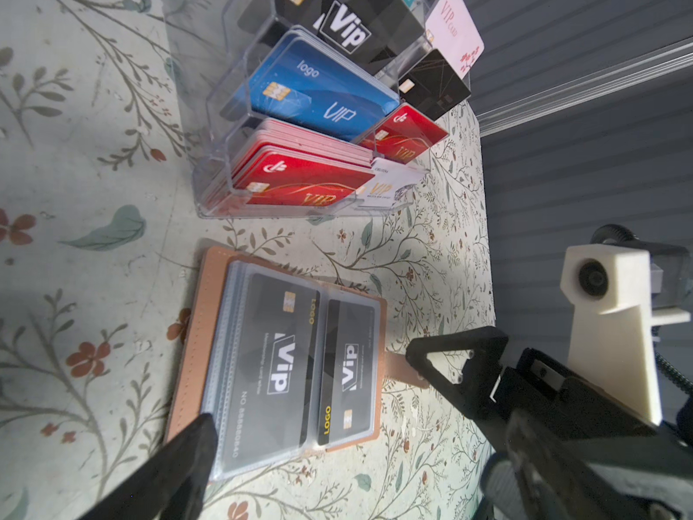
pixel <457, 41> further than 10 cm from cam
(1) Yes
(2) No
1
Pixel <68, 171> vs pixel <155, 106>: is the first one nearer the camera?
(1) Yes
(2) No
1
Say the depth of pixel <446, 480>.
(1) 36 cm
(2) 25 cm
1
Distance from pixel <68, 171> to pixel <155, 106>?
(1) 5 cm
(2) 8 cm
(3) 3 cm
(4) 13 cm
1
